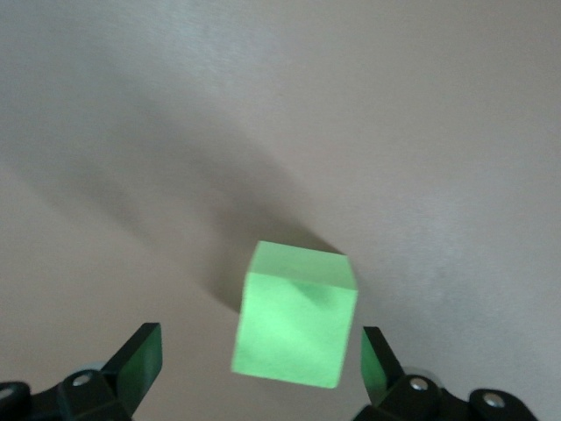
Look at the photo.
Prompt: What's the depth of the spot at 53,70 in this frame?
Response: The distance from the camera to the spot at 53,70 is 0.212 meters.

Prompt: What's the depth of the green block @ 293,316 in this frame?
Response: The distance from the camera to the green block @ 293,316 is 0.173 meters.

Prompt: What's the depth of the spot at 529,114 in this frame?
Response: The distance from the camera to the spot at 529,114 is 0.211 meters.

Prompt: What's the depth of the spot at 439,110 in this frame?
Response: The distance from the camera to the spot at 439,110 is 0.212 meters.

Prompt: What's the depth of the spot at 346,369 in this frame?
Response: The distance from the camera to the spot at 346,369 is 0.247 meters.

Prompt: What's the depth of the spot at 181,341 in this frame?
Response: The distance from the camera to the spot at 181,341 is 0.245 meters.

